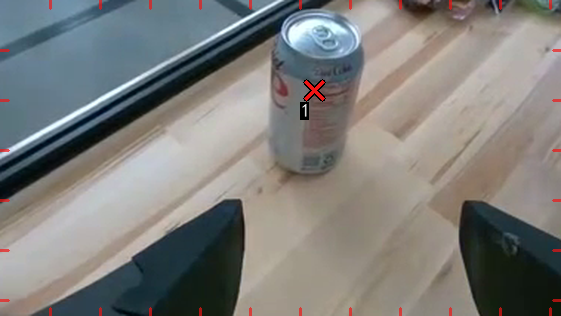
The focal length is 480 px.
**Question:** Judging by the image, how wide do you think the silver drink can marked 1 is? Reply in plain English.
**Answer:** The silver drink can marked 1 is roughly 61 mm across.

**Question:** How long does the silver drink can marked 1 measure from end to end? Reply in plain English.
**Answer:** Judging from the image, the silver drink can marked 1 is about 130 mm long.

